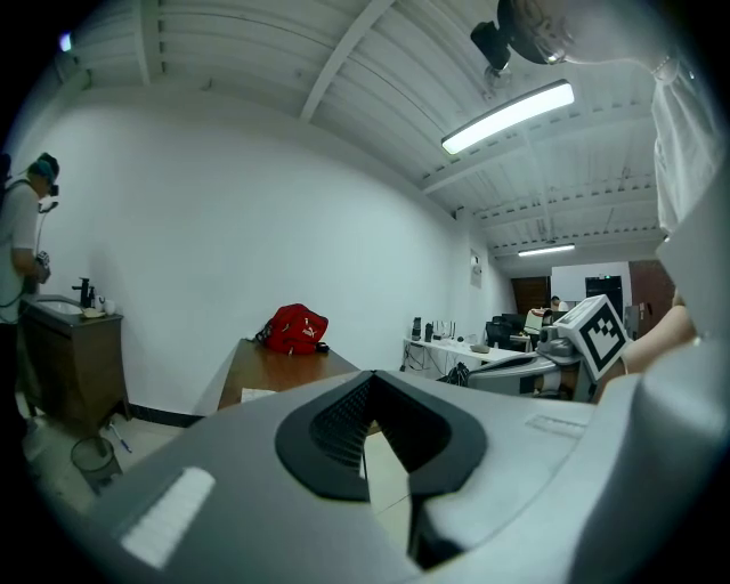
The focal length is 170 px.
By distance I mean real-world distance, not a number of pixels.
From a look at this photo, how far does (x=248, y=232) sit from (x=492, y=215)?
11.884 ft

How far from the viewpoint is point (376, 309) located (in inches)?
64.08

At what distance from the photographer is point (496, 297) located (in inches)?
152.55

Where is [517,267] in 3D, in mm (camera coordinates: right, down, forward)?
(4157, -649, 3915)

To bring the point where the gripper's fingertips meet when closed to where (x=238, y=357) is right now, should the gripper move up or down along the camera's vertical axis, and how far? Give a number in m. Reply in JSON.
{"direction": "down", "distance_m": 0.270}

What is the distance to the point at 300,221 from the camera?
1233mm

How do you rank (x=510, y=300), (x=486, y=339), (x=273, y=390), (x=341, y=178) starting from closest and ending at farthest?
(x=273, y=390), (x=341, y=178), (x=486, y=339), (x=510, y=300)

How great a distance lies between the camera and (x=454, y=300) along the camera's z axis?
243.2 centimetres

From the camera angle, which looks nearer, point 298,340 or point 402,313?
point 298,340

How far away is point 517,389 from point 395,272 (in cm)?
167.2

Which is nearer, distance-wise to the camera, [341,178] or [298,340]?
[298,340]

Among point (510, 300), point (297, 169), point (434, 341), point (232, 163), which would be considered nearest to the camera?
point (232, 163)

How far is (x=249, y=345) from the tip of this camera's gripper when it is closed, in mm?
1119

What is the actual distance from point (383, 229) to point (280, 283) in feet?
3.692

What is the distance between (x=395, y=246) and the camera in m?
1.787

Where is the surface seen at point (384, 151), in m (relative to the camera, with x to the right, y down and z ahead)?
(0.200, -1.670, 1.725)

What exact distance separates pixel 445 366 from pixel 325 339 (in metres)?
1.727

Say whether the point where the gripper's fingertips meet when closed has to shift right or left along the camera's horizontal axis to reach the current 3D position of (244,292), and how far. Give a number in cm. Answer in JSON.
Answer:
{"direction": "left", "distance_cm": 83.3}

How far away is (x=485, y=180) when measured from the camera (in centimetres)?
188.5

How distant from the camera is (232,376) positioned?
0.494m

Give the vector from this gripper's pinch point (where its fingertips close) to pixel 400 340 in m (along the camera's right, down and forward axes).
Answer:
(0.343, 0.483, 1.684)

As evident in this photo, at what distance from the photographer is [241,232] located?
3.255 feet

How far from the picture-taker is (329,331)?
1.350m

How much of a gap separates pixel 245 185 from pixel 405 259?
5.349ft

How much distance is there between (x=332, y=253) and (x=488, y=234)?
3676mm

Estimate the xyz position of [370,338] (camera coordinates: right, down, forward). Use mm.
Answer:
(18, 444, 1571)
